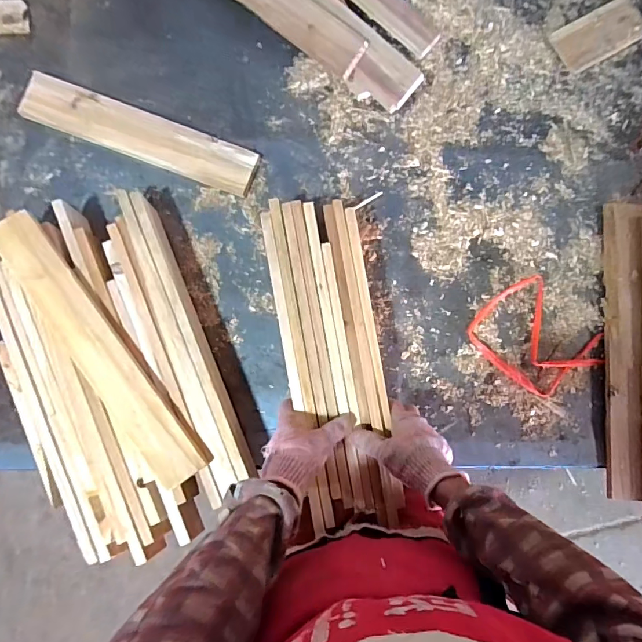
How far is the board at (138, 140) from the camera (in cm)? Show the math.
Endpoints: (23, 92), (253, 178)
True span: about 37.3 cm
Span in the image = sqrt((253 - 23)^2 + (178 - 92)^2) = 246 px
Focal length: about 420 px
Depth = focal length * true span / span in the image = 420 * 37.3 / 246 = 63.7 cm
